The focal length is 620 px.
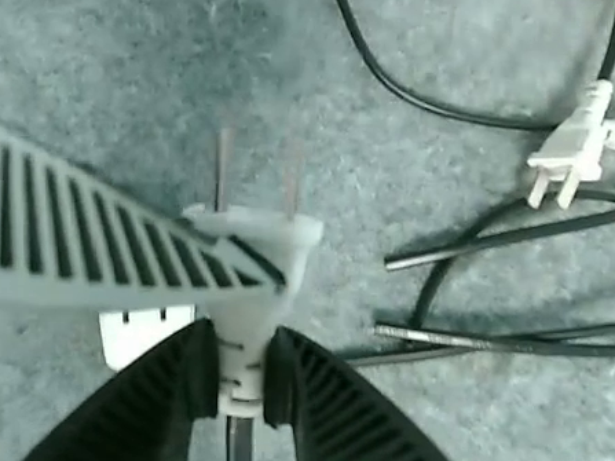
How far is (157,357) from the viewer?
111mm

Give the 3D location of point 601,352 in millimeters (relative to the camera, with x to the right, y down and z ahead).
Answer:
(111, 46, 239)

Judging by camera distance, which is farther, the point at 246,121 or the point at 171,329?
the point at 246,121

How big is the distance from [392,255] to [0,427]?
0.147 m

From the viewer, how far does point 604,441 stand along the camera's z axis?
24.1 cm

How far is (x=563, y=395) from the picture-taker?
0.239m

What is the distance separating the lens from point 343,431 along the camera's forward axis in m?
0.097

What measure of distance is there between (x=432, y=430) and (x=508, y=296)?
0.188 ft

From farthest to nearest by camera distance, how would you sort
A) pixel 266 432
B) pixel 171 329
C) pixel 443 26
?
pixel 443 26, pixel 266 432, pixel 171 329

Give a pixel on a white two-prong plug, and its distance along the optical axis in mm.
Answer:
(251, 230), 120 mm

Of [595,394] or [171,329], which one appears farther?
[595,394]

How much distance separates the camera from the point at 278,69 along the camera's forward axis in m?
0.230

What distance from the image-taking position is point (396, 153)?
0.772 ft

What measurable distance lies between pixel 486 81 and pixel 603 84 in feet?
0.135

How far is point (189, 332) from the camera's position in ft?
0.396

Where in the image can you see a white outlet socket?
(143,337)

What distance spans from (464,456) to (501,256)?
75mm

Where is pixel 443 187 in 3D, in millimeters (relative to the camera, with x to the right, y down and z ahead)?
(52, -16, 237)

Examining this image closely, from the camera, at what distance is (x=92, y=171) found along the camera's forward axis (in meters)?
0.215
